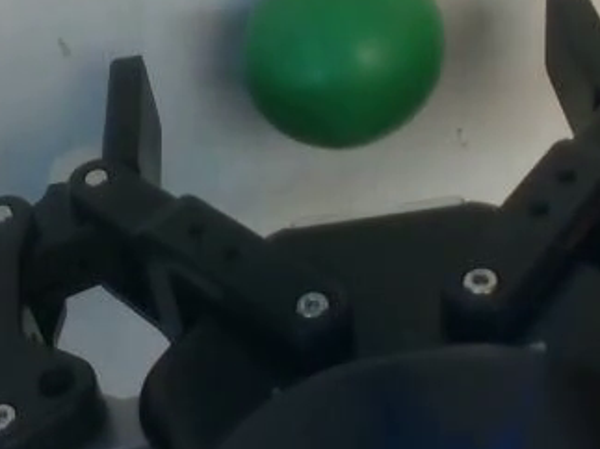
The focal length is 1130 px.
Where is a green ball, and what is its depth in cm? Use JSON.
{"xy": [344, 45], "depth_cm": 22.8}
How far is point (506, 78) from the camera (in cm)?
28.2
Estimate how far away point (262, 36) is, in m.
0.239
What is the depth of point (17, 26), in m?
0.260
